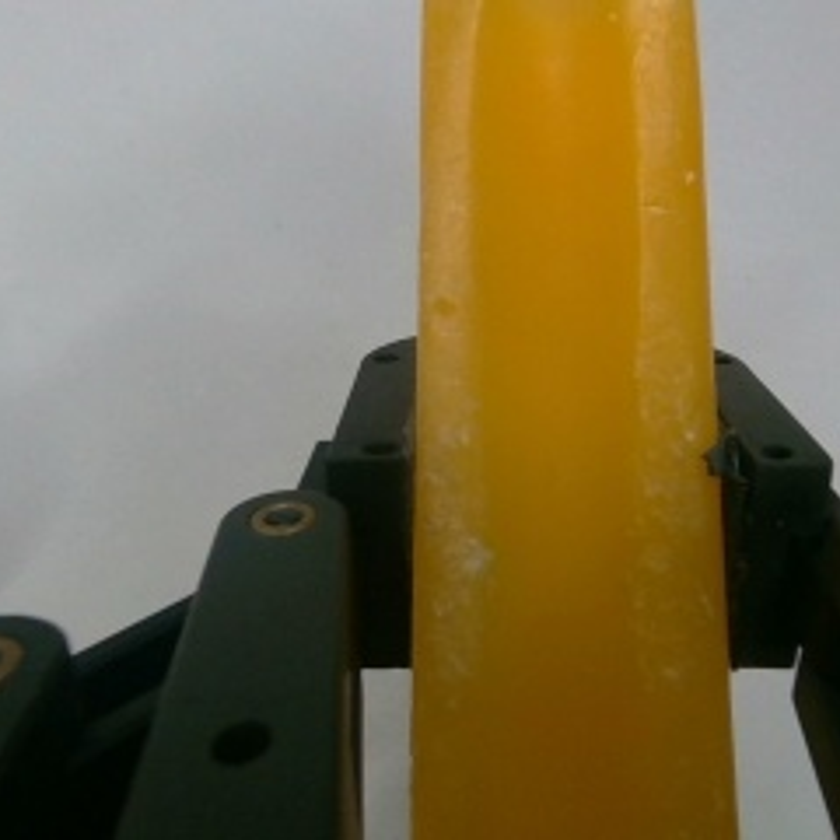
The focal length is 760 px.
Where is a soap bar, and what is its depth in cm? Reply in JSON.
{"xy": [572, 743], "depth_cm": 7.4}
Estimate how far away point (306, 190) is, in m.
0.215
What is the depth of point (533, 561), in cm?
7.8
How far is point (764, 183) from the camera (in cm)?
22.6
